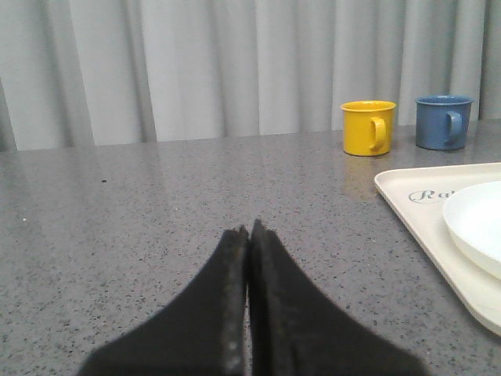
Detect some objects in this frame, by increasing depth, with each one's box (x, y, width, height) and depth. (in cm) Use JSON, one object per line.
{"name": "white plate", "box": [443, 181, 58, 98], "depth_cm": 34.3}
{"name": "beige tray", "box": [374, 163, 127, 172], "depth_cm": 40.4}
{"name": "yellow mug", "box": [341, 100, 55, 56], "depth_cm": 53.1}
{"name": "blue mug", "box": [416, 95, 58, 55], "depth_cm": 53.4}

